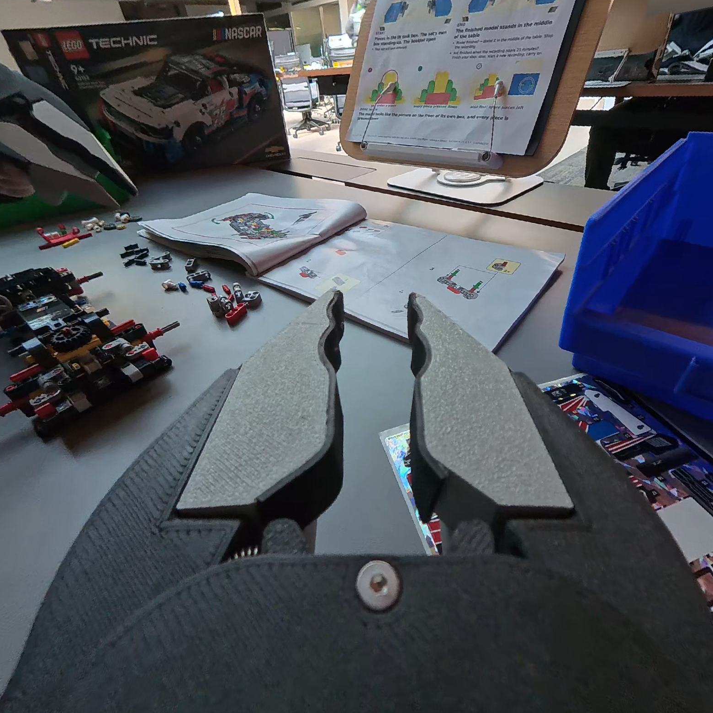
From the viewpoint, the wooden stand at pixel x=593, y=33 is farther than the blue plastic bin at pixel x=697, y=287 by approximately 6.3 cm.
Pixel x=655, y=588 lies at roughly 5.3 cm from the camera.
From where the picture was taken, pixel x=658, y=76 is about 126.9 cm away.
